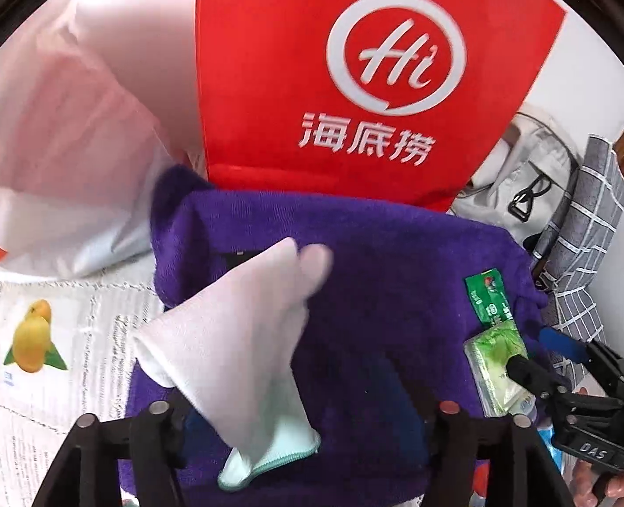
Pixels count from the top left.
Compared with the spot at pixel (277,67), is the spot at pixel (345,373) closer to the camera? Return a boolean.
False

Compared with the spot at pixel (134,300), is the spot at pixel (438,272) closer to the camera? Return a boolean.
False

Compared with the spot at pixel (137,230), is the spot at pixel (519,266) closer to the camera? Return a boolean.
False

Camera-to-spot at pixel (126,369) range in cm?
14.2

